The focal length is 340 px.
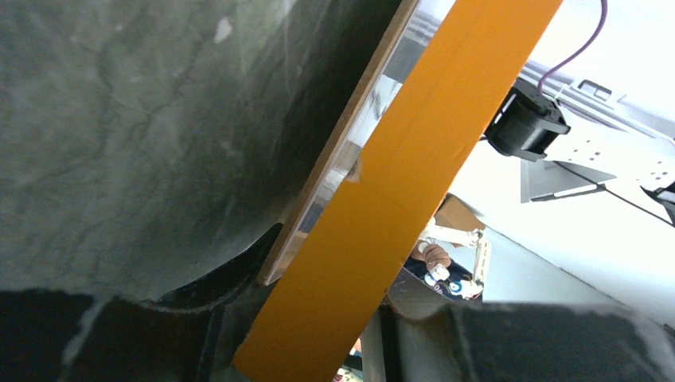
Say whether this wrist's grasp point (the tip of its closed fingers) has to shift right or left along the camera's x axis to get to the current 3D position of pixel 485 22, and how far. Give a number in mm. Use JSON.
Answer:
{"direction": "right", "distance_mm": 35}

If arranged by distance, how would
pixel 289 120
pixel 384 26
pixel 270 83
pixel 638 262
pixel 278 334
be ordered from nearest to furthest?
pixel 278 334 < pixel 270 83 < pixel 289 120 < pixel 384 26 < pixel 638 262

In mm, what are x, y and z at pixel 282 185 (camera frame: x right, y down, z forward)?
(-21, -3, 136)

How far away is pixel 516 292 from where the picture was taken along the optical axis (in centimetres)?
271.0

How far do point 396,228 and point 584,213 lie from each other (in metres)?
2.042

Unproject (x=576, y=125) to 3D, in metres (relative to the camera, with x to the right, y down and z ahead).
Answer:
(0.324, -0.091, 0.458)

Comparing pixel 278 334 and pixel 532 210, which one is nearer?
pixel 278 334

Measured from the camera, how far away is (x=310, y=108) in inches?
4.63

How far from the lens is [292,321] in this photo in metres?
0.066

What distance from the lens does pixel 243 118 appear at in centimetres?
8.6

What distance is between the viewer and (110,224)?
6.6cm

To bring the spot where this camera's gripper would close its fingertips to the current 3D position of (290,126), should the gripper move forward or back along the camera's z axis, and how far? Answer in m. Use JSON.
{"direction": "back", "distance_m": 0.038}

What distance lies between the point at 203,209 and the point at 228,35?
0.047 metres

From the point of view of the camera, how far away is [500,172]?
1.823m

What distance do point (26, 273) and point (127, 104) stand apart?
0.107ft

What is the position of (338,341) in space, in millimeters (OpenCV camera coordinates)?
(0, 29, 67)

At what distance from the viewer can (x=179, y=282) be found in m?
0.105

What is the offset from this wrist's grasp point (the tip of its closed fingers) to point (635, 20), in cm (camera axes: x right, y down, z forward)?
(50.4, -30.5, 41.8)

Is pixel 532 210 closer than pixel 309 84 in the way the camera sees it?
No

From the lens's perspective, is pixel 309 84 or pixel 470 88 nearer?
pixel 470 88

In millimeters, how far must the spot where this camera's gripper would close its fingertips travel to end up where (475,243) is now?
1251

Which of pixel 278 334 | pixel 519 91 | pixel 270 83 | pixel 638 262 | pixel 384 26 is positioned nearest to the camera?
pixel 278 334

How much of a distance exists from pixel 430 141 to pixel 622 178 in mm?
589

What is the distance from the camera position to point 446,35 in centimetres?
6.7

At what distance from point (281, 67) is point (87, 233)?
0.186 ft

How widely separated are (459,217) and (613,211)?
2.694 ft

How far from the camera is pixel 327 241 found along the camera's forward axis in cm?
6.8
